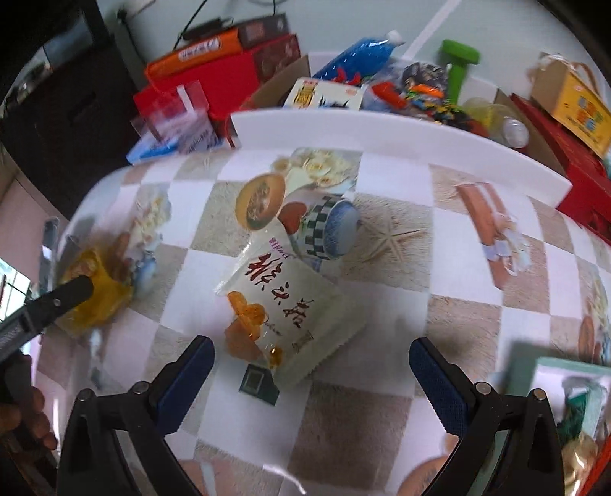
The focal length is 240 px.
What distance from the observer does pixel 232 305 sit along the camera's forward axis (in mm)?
132

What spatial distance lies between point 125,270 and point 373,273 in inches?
8.87

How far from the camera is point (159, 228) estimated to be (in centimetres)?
19.1

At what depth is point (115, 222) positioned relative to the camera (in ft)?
0.689

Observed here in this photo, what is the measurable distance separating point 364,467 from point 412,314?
3.97 inches

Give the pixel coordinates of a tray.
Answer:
[550,366]

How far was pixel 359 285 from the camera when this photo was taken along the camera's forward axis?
0.484 feet

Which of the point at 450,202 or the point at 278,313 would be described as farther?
the point at 450,202

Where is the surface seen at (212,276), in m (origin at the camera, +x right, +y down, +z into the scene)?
(-0.072, 0.006, 0.164)

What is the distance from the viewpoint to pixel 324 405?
0.395ft

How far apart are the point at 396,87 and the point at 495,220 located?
27.0cm

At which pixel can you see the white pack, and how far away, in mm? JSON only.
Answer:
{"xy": [286, 305], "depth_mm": 130}

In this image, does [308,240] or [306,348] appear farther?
[308,240]

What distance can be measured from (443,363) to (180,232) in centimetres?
21.2

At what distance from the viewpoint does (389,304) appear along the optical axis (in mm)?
140

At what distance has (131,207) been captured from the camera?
0.694 feet

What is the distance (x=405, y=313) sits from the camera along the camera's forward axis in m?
0.137

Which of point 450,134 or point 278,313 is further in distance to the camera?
point 450,134

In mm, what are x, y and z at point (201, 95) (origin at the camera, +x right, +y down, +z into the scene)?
(-183, -292, 284)
